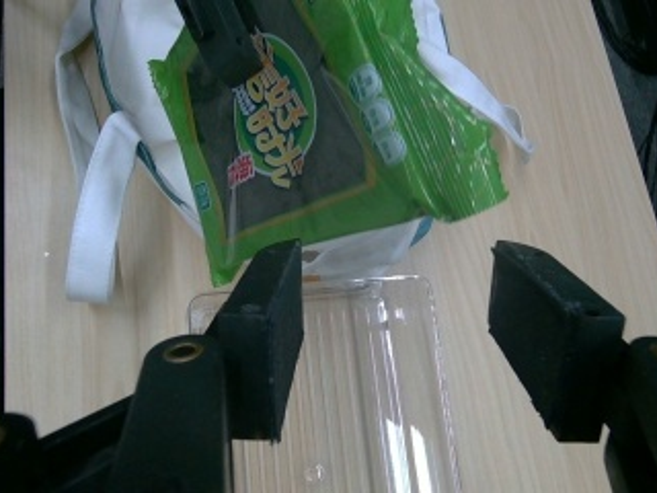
**Question:** So how much further back is the tray at pixel (376, 391) than the packet at pixel (325, 132), then? Tell me briefly.
**Answer:** Something like 20.2 cm.

**Question:** So how much further back is the point at (37, 296) than the point at (165, 81), then? Tell me briefly.
**Answer:** Something like 9.8 cm.

**Question:** So how much further back is the tote bag at pixel (99, 175) than the point at (606, 372), then? Tell me briefly.
**Answer:** Something like 19.7 cm.

**Question:** So how much further back is the point at (577, 241) than the point at (512, 315), then? Tell me briefly.
**Answer:** Something like 33.9 cm.

**Question:** So how much further back is the point at (177, 48) than the point at (296, 190), then? Tell me briefly.
**Answer:** Something like 4.5 cm.

